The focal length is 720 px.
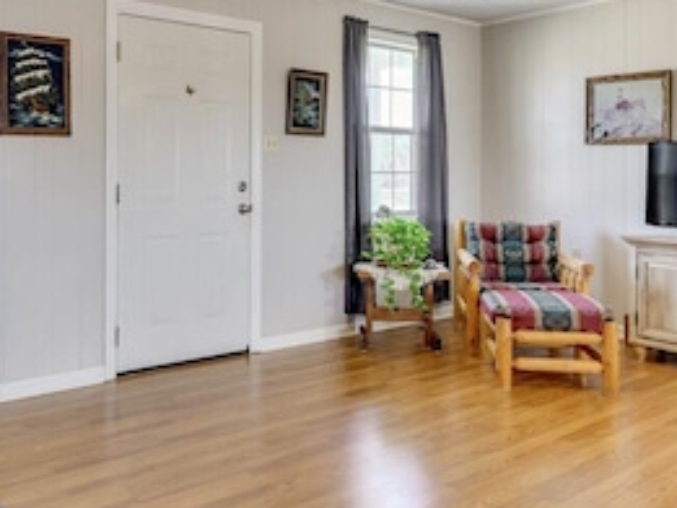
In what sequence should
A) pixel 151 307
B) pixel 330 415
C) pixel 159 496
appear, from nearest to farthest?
pixel 159 496 → pixel 330 415 → pixel 151 307

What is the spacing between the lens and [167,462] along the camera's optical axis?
2935 mm

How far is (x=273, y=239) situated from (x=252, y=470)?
207 cm

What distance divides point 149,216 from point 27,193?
726 mm

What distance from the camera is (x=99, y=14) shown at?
3769 mm

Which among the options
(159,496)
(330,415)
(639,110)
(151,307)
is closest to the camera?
(159,496)

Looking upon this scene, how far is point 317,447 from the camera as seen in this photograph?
3.14 m

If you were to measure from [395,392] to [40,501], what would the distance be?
1921mm

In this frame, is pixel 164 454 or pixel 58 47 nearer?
pixel 164 454

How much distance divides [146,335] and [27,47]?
1727 mm

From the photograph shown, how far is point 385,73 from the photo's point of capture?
5.35 metres

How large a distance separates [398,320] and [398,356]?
0.32 metres

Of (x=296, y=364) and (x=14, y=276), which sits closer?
(x=14, y=276)

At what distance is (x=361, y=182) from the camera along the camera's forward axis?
5.04 metres

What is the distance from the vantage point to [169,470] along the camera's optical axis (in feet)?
9.40

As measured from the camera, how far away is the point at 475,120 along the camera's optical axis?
5982 mm

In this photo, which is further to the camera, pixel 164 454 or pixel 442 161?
pixel 442 161

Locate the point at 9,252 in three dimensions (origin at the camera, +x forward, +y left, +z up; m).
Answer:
(3.55, 1.67, 0.01)

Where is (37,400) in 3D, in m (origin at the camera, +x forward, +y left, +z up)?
(3.64, 1.53, -0.73)

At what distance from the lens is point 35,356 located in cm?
370

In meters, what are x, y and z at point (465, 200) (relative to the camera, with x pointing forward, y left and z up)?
(5.98, -1.01, 0.46)

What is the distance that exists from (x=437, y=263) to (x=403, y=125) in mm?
1065

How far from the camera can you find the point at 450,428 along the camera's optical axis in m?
3.40
